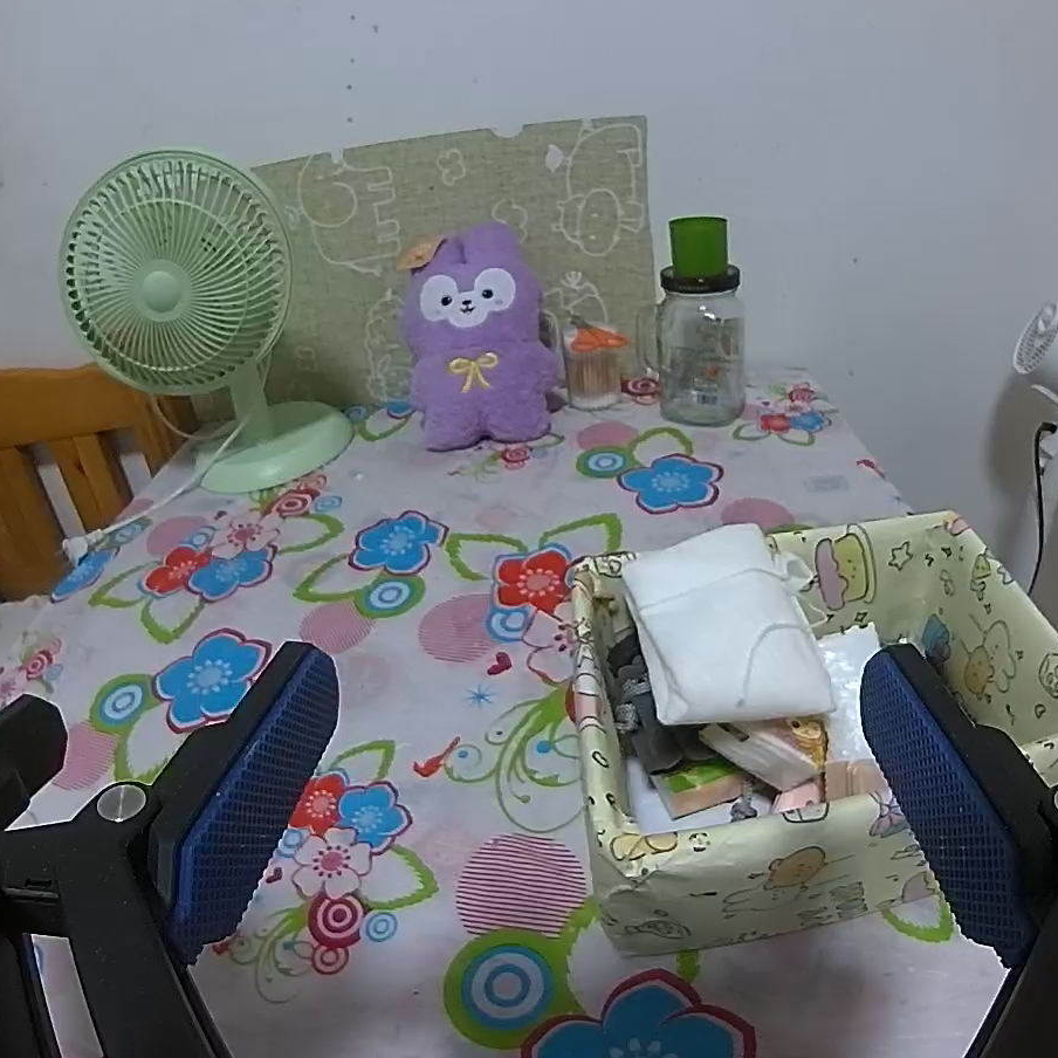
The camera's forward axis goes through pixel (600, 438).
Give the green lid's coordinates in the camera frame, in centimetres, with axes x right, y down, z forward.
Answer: (8.6, -18.3, 60.0)
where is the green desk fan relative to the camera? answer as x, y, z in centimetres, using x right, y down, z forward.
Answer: (-33.4, -16.5, 48.7)
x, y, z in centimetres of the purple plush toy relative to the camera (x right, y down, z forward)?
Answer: (-11.7, -12.8, 64.9)
